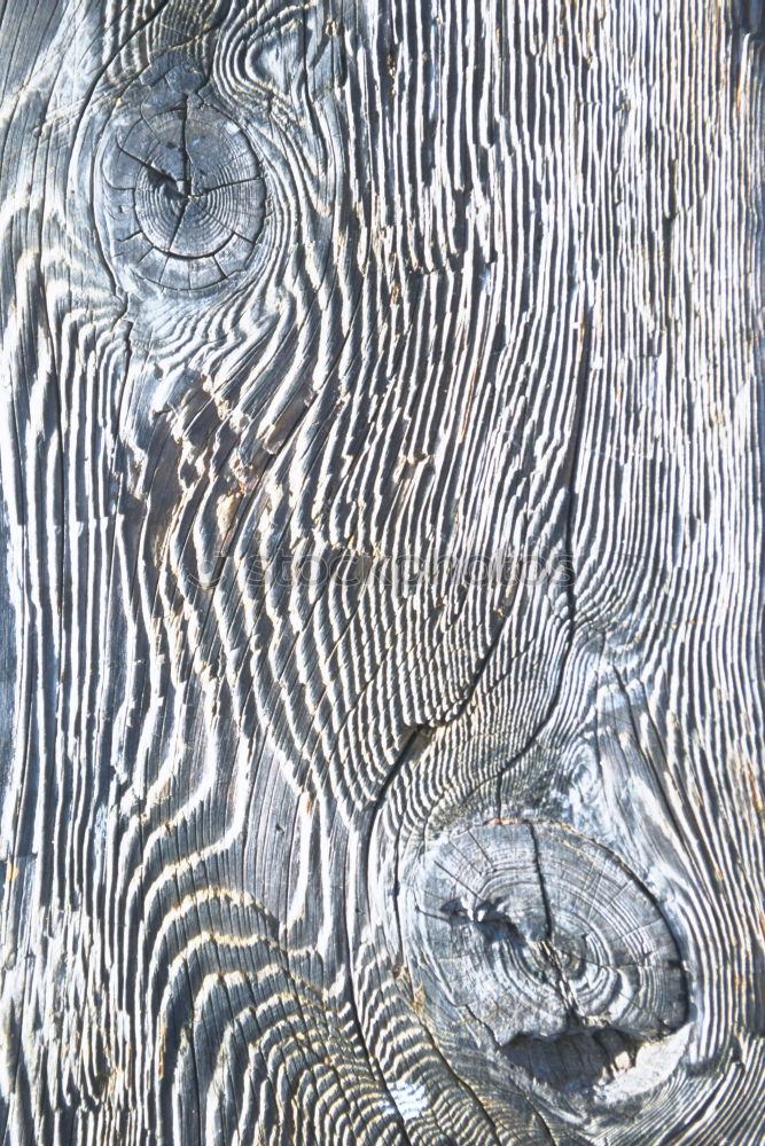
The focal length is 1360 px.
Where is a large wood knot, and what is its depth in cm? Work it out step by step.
Pixel: (541, 950)
Opposite edges: (413, 863), (665, 1035)
Apparent size = √((665 - 413)² + (1035 - 863)²) = 305 px
Real size ≈ 5.2 cm
Distance from the camera = focal length · real size / apparent size = 1360 · 5.2 / 305 = 23.2 cm
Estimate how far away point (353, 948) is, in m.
0.235
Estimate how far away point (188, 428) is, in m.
0.235
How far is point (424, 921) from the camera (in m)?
0.234
